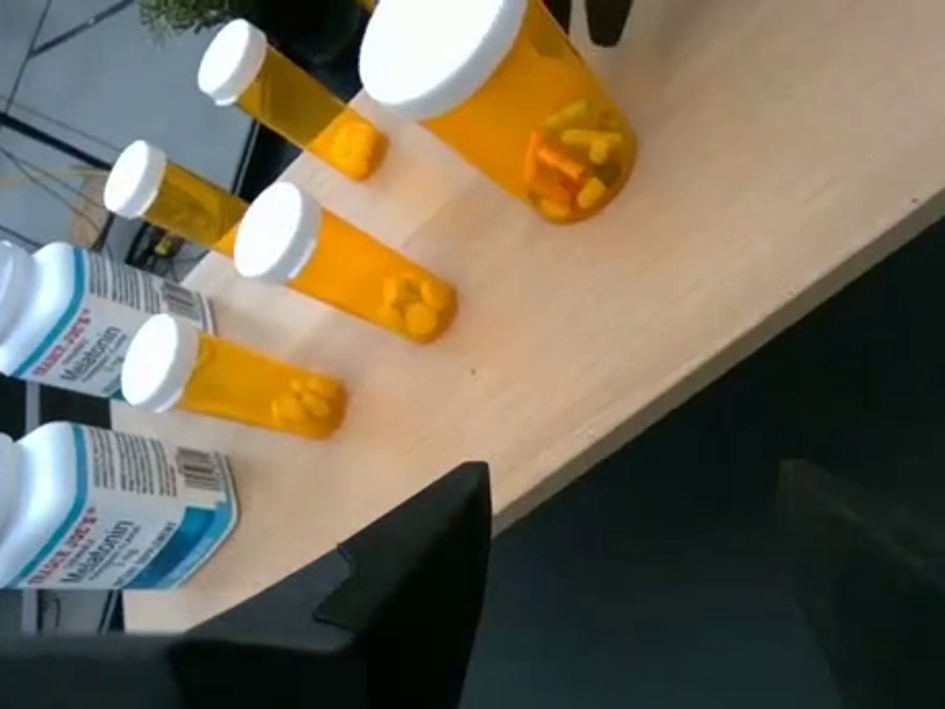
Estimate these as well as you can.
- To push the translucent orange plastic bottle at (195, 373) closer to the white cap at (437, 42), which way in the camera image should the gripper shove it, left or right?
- right
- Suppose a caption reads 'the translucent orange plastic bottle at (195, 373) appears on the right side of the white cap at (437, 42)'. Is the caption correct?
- no
